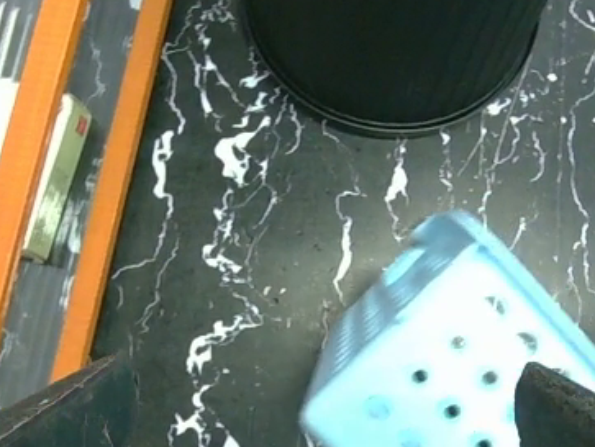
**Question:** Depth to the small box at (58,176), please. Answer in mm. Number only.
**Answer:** 455

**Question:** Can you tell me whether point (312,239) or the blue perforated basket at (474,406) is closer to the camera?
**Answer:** blue perforated basket at (474,406)

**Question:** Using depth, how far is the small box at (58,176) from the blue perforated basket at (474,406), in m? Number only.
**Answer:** 0.351

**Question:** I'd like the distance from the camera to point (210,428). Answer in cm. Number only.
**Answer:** 44.7

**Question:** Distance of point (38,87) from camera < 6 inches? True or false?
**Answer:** False

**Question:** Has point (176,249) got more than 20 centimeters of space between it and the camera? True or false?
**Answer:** True

